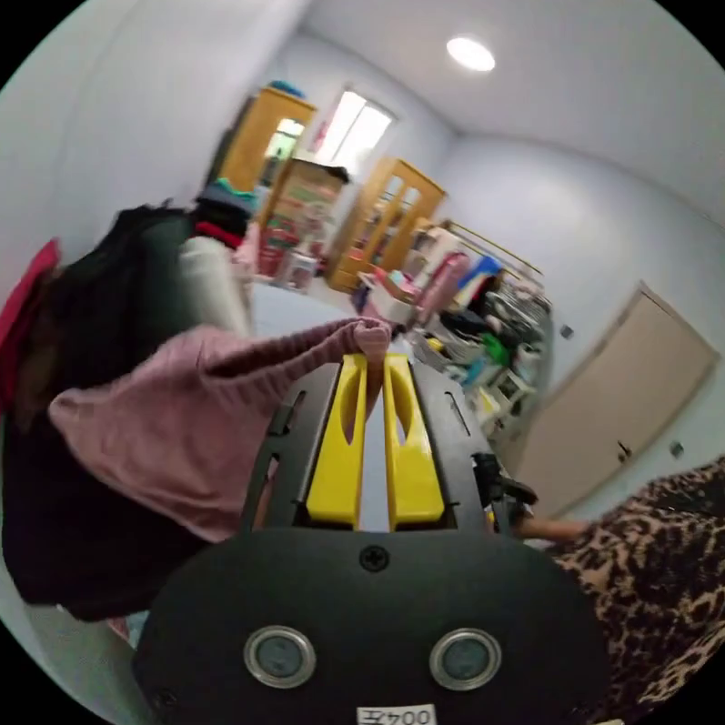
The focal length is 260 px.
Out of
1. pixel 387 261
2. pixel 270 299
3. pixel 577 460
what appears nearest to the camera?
pixel 270 299

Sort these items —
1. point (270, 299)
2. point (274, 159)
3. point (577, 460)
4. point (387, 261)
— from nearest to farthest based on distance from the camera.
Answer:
point (270, 299), point (577, 460), point (274, 159), point (387, 261)

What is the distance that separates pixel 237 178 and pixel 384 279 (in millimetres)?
1857

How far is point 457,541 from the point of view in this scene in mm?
47

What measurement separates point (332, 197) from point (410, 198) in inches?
43.69

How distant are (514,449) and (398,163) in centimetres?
328.4

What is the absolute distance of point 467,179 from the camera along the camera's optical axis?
2644 millimetres

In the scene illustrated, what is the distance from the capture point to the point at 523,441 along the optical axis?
1997mm

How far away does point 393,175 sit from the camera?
2523 mm

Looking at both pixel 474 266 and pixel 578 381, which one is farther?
pixel 474 266

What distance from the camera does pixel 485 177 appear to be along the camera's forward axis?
2.427m

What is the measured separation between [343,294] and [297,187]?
4.614 feet

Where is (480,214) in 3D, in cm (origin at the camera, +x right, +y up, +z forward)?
(135.4, 171.6, 249.3)

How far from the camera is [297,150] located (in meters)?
2.055

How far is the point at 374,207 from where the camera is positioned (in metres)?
2.799

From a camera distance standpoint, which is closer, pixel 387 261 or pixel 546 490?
pixel 546 490

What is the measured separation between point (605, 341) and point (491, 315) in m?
1.004

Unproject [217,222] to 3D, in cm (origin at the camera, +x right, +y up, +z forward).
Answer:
(-81.6, 77.5, 118.6)

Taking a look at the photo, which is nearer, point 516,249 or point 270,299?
point 270,299

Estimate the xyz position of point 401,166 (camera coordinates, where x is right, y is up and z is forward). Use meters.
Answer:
(0.432, 2.269, 2.459)

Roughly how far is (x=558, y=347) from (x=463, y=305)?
0.929 metres

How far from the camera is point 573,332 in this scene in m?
1.715

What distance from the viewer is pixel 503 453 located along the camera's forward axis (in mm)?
2127
